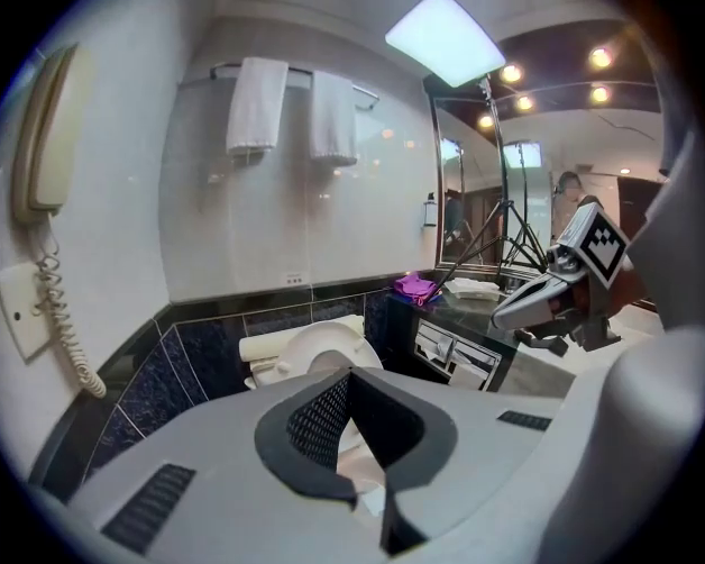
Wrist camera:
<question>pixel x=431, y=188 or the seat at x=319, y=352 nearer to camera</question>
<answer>the seat at x=319, y=352</answer>
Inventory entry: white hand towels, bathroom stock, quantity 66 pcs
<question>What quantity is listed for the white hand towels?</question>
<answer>66 pcs</answer>
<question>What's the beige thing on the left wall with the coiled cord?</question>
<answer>A wall telephone handset</answer>
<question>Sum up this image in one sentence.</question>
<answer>A fisheye view from a robot in a bathroom, with a toilet, a counter and mirror, hanging white towels and a wall phone in view.</answer>
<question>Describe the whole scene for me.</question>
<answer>It's a bathroom with pale upper walls and dark blue tiles lower down, seen through a wide fisheye lens over grey robot hardware. Two white towels hang from a rail, and a toilet sits below next to a dark counter with a purple cloth on it. A bright light panel on a stand is set up by the mirror, and a gripper with a black-and-white marker is on the right.</answer>
